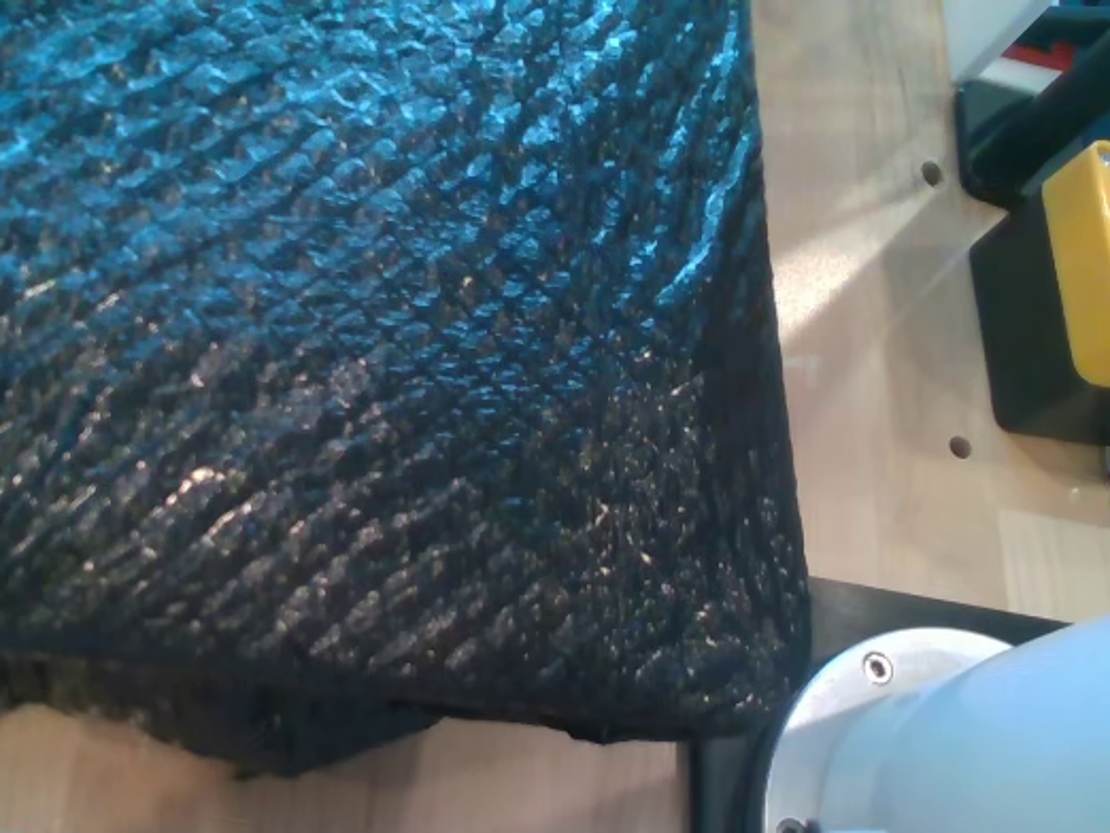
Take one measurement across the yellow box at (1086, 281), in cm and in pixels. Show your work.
Physical size: about 6.6 cm
Edge pixels: (1086, 149), (1086, 381)
Size in the image = 381 - 149 = 232 px
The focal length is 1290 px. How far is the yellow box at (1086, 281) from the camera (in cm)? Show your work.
Depth = focal length * physical size / size in the image = 1290 * 6.6 / 232 = 36.7 cm
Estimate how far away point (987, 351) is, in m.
0.411
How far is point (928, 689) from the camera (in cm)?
32.7
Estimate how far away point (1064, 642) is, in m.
0.272
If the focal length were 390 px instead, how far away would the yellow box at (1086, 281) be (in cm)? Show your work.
Depth = focal length * physical size / size in the image = 390 * 6.6 / 232 = 11.1 cm
